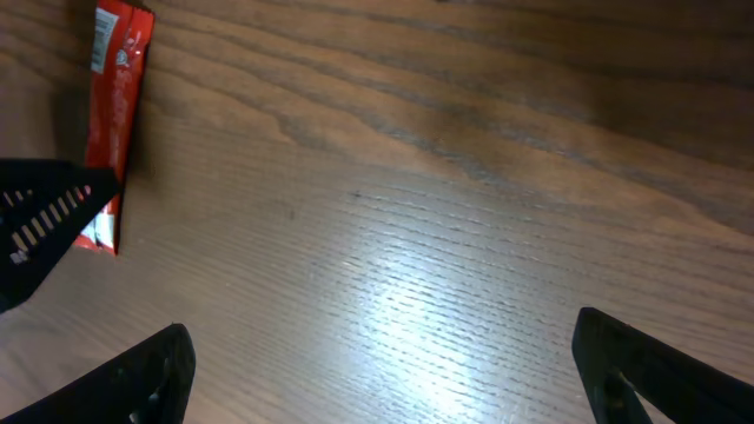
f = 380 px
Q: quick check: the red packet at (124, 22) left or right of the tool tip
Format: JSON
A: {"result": "left"}
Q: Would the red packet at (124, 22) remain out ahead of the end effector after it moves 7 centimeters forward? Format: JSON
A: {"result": true}
